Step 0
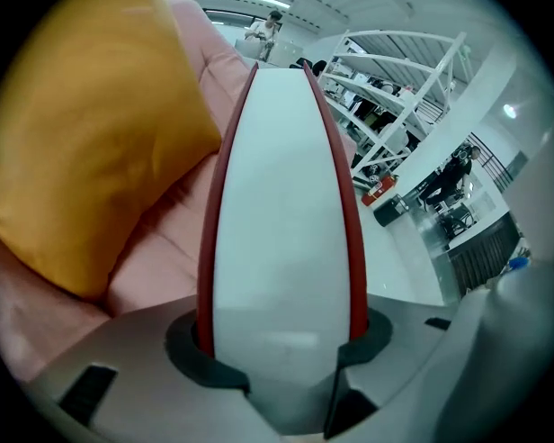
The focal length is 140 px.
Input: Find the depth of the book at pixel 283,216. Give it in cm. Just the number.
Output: 6.5
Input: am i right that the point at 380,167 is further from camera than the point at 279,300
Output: Yep.
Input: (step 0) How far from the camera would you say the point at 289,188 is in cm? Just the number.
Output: 6.8
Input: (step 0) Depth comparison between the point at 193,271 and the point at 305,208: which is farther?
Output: point at 193,271
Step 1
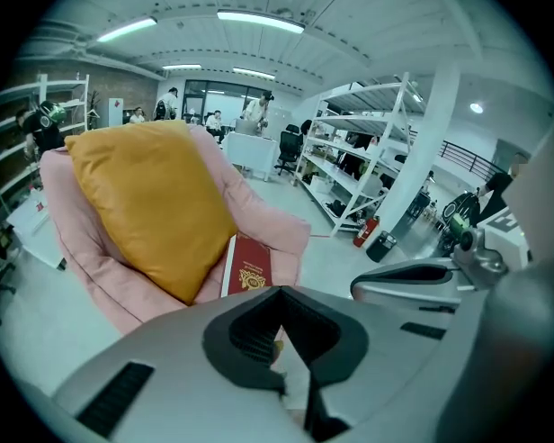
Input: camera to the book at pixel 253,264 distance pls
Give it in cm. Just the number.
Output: 43.2
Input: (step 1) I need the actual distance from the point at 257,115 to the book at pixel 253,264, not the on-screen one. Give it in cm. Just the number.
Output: 272.3
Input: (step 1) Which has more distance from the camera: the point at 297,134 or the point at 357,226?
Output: point at 297,134
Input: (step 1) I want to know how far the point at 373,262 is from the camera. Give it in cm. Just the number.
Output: 143.3
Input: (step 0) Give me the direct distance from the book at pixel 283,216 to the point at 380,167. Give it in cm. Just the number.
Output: 216.8
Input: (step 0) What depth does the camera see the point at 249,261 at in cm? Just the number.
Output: 6.2
